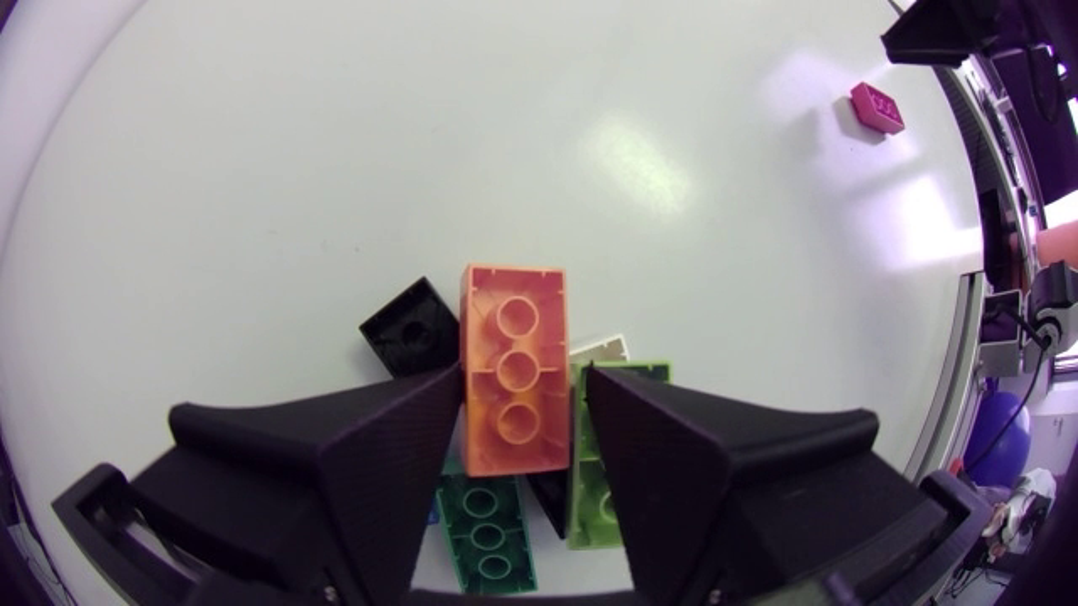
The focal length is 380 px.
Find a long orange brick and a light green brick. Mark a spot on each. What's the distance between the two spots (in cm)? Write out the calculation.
Long orange brick: pixel (514, 388), depth ≈ 12.7 cm
Light green brick: pixel (602, 490), depth ≈ 11.3 cm
Gap in the image plane ≈ 4.6 cm
Depth gap = 12.7 − 11.3 = 1.4 cm
Straight-line distance = √(gap in the image plane² + depth gap²) = √(4.6² + 1.4²) = 4.8 cm
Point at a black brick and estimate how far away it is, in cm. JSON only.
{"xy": [408, 325], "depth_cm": 13.2}
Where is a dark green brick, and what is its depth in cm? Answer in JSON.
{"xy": [490, 531], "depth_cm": 12.6}
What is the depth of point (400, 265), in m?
0.156
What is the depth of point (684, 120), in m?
0.179
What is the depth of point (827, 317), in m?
0.171
